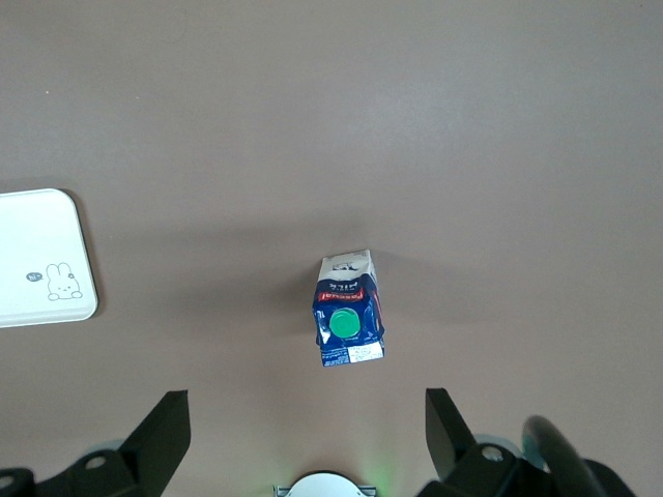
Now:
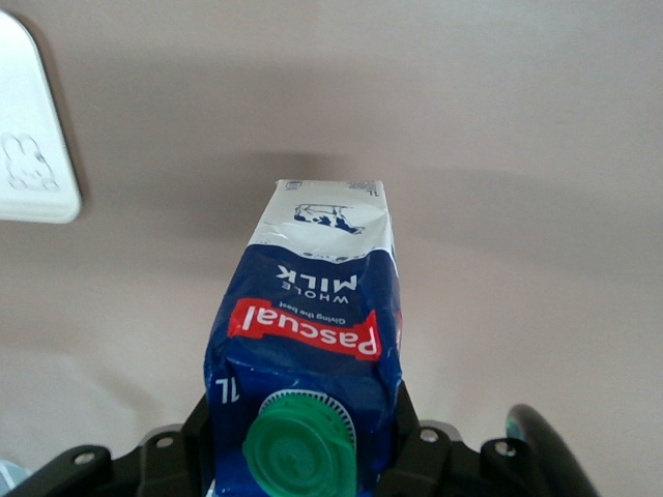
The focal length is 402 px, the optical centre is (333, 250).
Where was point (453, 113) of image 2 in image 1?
[334, 205]
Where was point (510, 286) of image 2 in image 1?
[408, 317]
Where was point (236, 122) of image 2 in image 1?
[200, 233]
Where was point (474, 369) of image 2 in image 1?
[406, 392]
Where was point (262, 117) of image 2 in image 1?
[216, 227]
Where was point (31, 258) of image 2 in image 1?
[58, 355]
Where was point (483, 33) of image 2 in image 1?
[338, 159]
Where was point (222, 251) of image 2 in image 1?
[199, 325]
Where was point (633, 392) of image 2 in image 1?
[534, 391]
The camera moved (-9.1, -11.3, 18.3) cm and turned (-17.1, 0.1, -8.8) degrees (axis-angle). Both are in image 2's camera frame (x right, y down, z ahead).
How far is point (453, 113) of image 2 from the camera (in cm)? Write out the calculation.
Match in image 1: (334, 205)
Lens distortion: small
Without the rotation = (334, 205) rotated by (17.1, -0.1, 8.8) degrees = (351, 77)
Disparity in x = 351 - 453 = -102 px
Pixels from centre = 351 - 333 = 18 px
Depth = (focal length * move right - pixels from centre * move ahead) / disparity = (402 * (-9.1) - 18 * 18.3) / (-102) = (-3658.2 - 329.4) / (-102) = -3987.6 / (-102) = 39.1 cm
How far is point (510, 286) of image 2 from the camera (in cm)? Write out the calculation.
Match in image 1: (408, 317)
Lens distortion: small
Without the rotation = (408, 317) rotated by (17.1, -0.1, 8.8) degrees = (405, 207)
Disparity in x = 405 - 510 = -105 px
Pixels from centre = 405 - 333 = 72 px
Depth = (focal length * move right - pixels from centre * move ahead) / disparity = (402 * (-9.1) - 72 * 18.3) / (-105) = (-3658.2 - 1317.6) / (-105) = -4975.8 / (-105) = 47.4 cm
